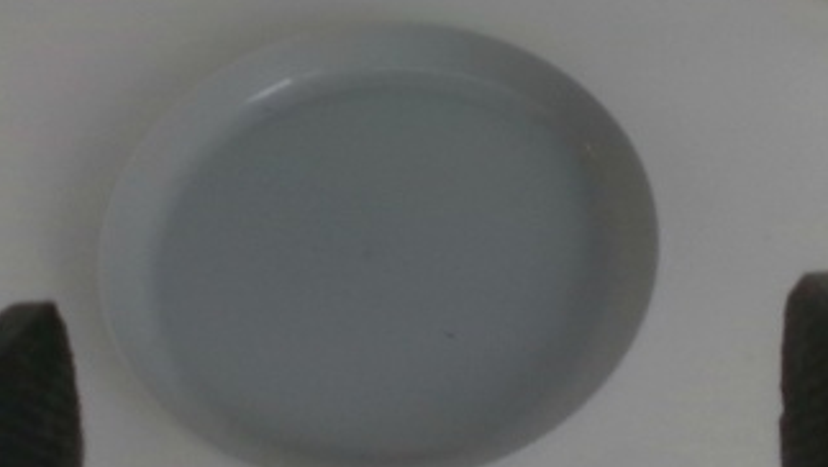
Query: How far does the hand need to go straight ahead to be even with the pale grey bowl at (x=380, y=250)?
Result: 26.1 centimeters
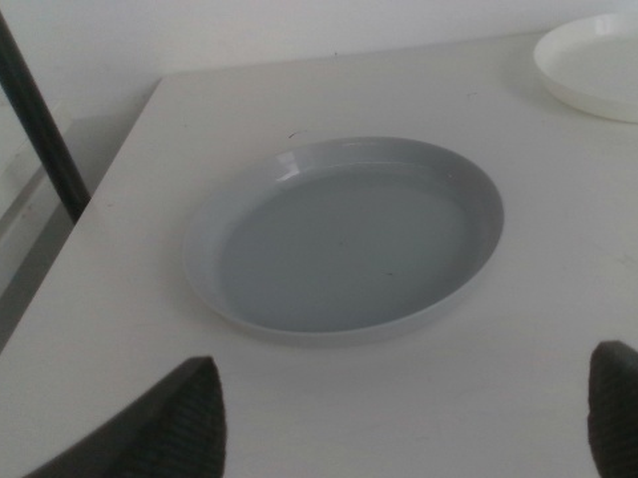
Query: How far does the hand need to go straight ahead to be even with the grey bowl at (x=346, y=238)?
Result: 25.3 centimeters
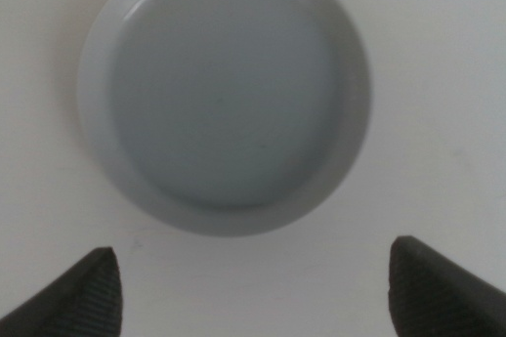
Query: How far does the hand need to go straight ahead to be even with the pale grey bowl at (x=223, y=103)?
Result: 19.4 centimeters
